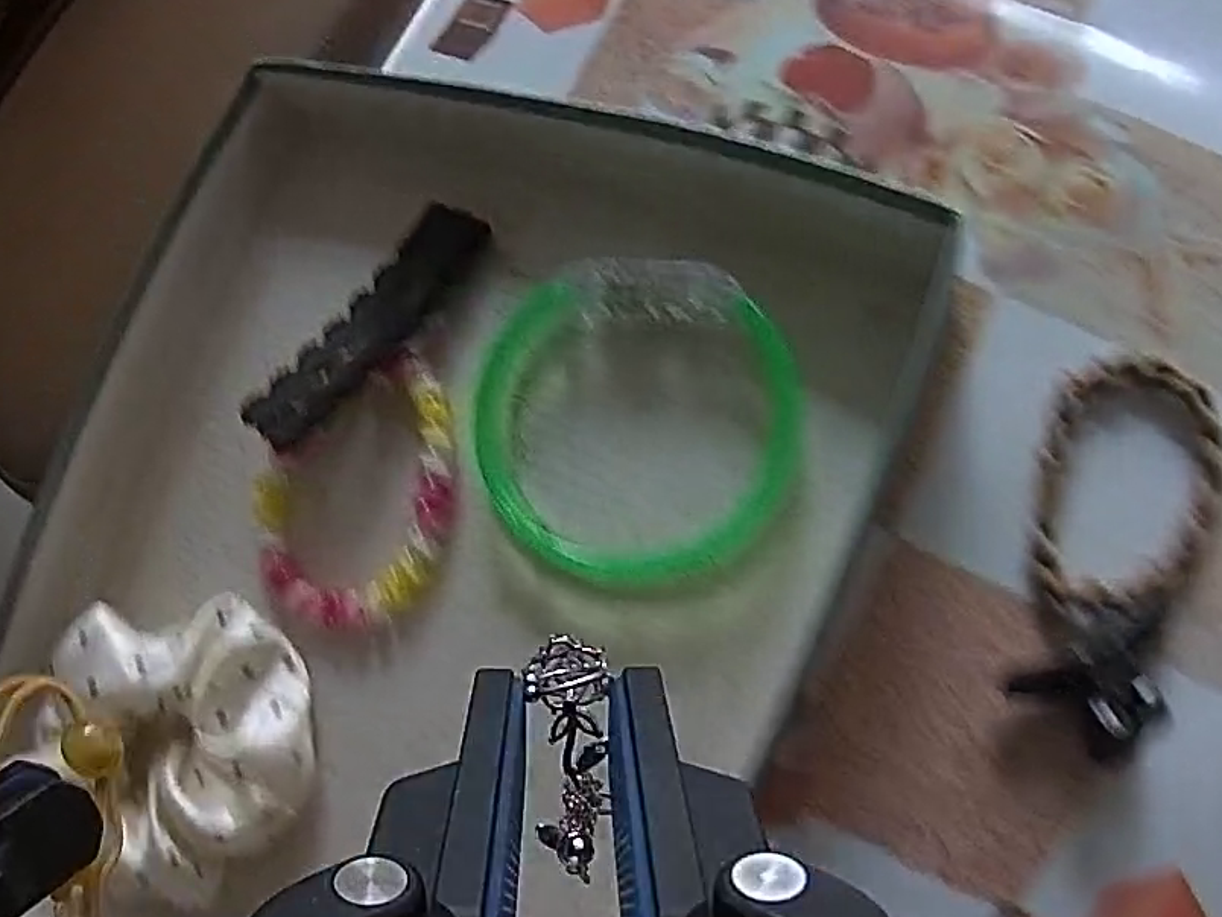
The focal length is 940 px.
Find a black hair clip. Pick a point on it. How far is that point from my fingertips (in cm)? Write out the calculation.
Where the fingertips would meet: at (567, 727), depth: about 12.9 cm
Black hair clip: at (435, 254), depth: about 24.1 cm
Ahead = object depth - fingertip depth = 24.1 - 12.9 = 11.2 cm
Right of the fingertips: about -3.4 cm
Down from the fingertips: about -9.3 cm
Distance = sqrt(ahead^2 + right^2 + down^2) = sqrt(11.2^2 + (-3.4)^2 + (-9.3)^2) = 14.9 cm
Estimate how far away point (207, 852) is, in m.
0.21
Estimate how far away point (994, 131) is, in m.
0.21
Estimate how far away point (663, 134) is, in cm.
20.8
